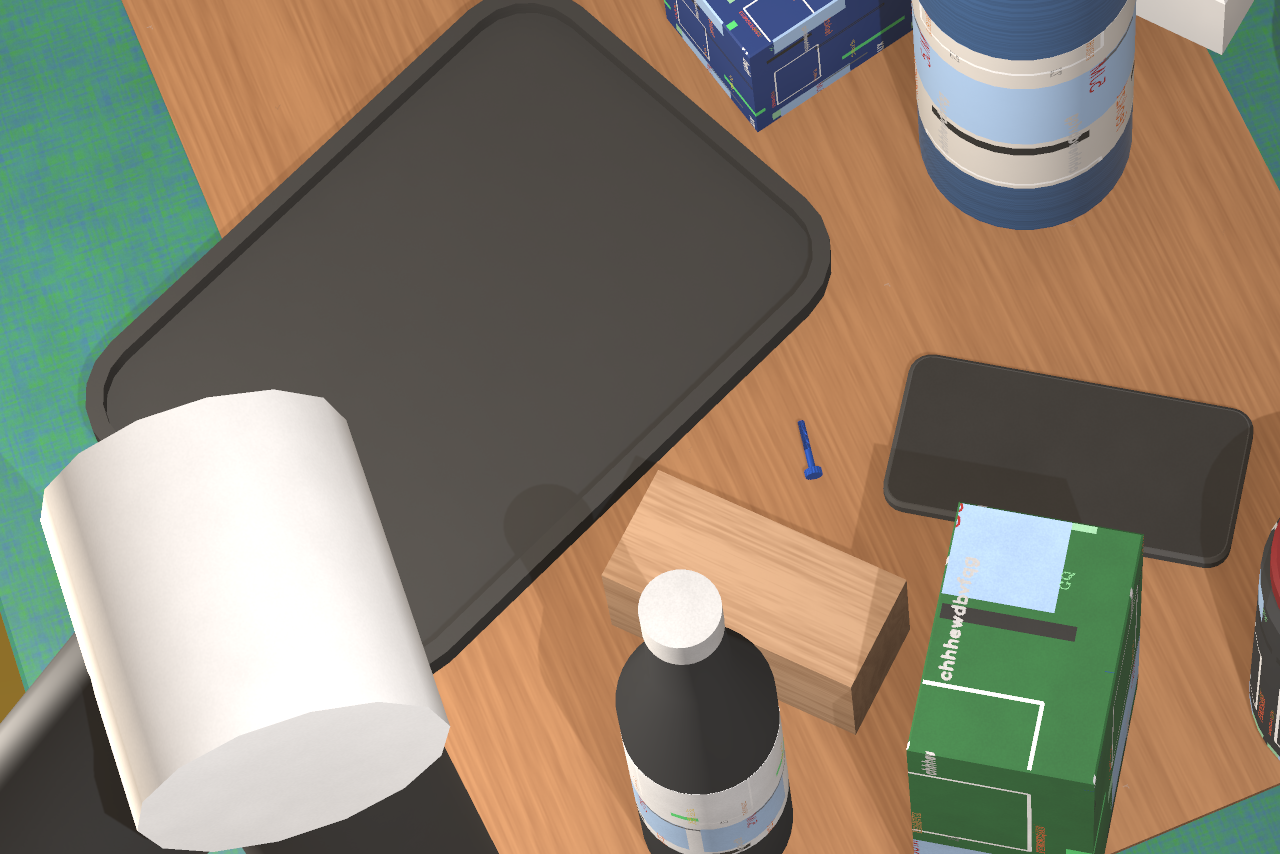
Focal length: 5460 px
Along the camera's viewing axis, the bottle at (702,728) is 6.5 feet out.
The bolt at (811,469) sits 7.2 feet from the camera.
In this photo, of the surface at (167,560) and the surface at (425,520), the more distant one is the surface at (425,520).
